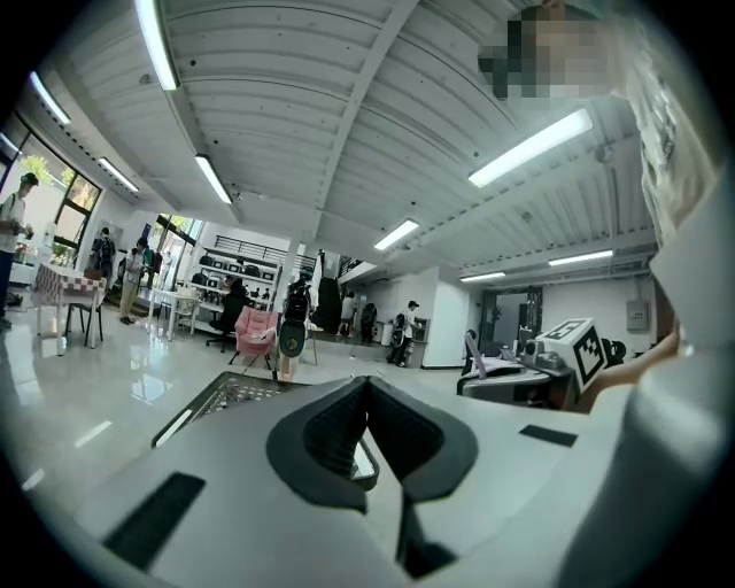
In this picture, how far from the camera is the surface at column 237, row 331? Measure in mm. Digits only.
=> 2176
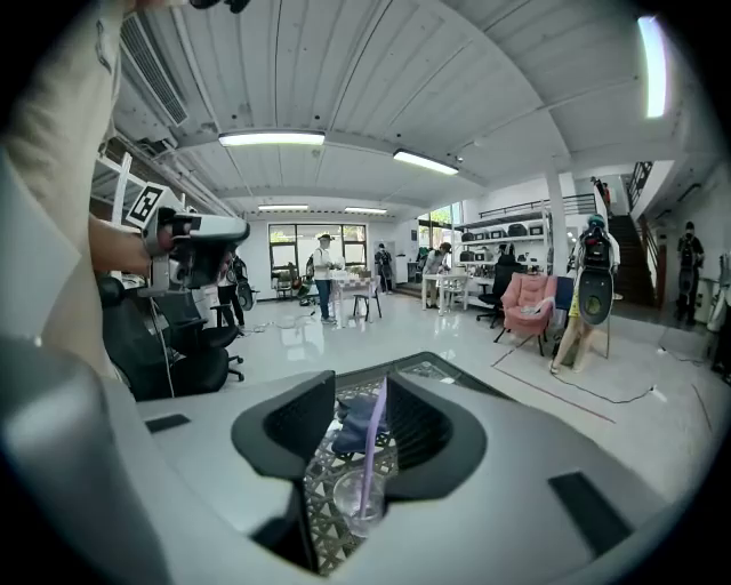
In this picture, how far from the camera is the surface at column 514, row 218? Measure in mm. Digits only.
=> 2422
